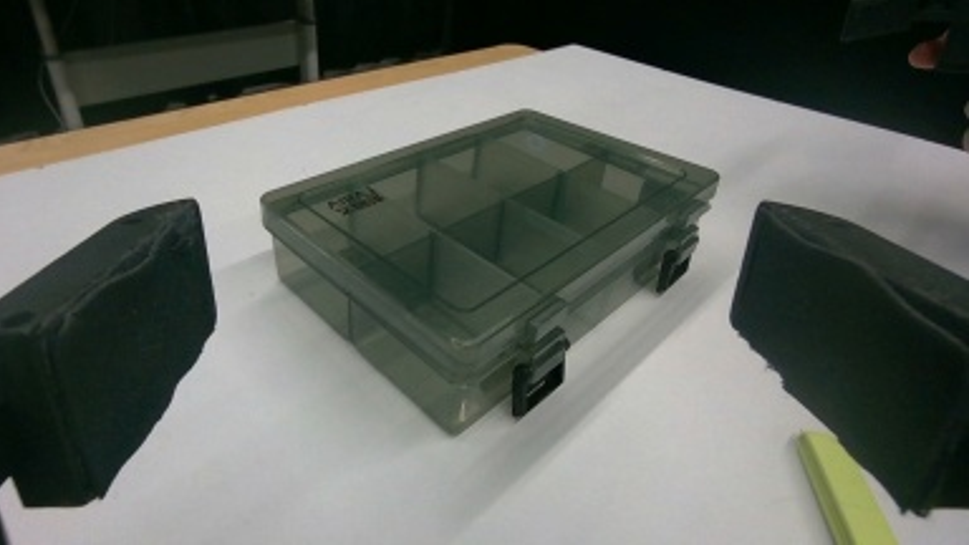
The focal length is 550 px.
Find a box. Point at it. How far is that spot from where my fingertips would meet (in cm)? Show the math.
Where the fingertips would meet: pixel (458, 218), depth ≈ 10.8 cm
Box: pixel (387, 238), depth ≈ 23.5 cm
Ahead = object depth - fingertip depth = 23.5 - 10.8 = 12.7 cm
Right of the fingertips ≈ -2.5 cm
Down from the fingertips ≈ 0.3 cm
Distance = sqrt(ahead^2 + right^2 + down^2) = sqrt(12.7^2 + (-2.5)^2 + 0.3^2) = 12.9 cm
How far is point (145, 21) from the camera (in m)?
1.528
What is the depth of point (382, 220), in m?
0.245
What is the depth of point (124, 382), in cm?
6.2
